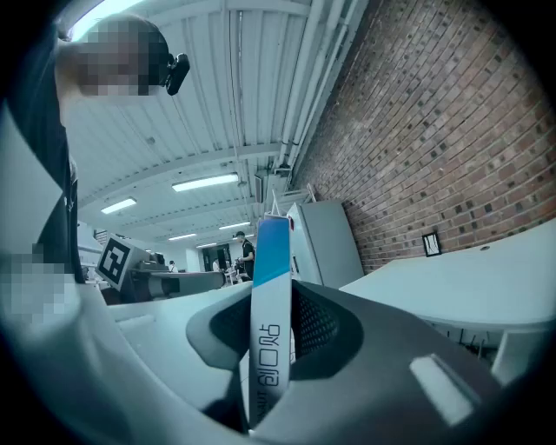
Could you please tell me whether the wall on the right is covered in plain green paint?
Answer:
No, the wall on the right is made of brick.
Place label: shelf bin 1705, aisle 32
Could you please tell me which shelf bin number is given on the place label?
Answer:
Shelf bin 1705
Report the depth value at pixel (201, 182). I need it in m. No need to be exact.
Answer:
around 2.1 m
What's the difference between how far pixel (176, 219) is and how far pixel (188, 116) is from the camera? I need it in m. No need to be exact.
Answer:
around 2.2 m
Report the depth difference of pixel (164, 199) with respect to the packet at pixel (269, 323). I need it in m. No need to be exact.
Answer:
around 2.7 m
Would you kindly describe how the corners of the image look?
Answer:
The corners are dark, as in a round fisheye view.
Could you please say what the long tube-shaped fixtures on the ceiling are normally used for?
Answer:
They are normally used to light the room.
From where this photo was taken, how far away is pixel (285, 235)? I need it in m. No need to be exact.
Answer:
around 0.1 m
